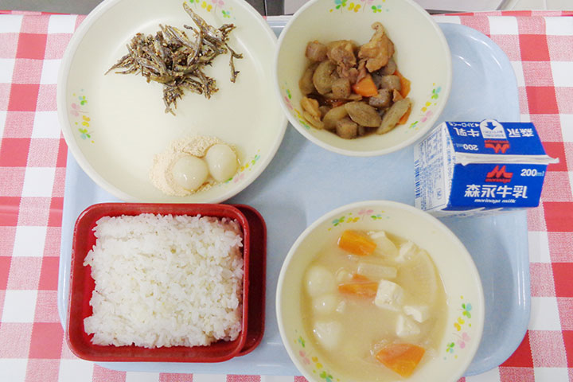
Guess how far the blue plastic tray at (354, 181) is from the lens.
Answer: 0.452 m
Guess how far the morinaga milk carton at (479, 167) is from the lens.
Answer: 0.364 m
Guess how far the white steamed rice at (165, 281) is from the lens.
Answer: 0.422 m
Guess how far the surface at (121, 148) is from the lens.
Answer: 0.460 m
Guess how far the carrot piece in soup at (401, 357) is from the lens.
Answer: 0.394 m
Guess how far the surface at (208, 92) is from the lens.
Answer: 0.464 m
